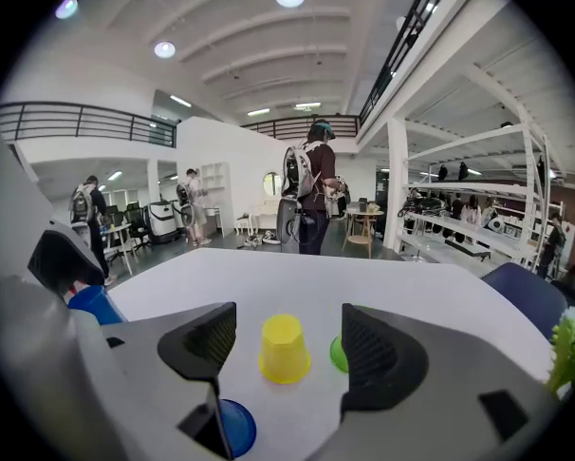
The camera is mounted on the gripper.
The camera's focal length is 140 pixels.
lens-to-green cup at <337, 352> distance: 0.16 m
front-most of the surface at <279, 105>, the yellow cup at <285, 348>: the yellow cup at <285, 348>
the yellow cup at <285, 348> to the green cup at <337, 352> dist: 0.09 m
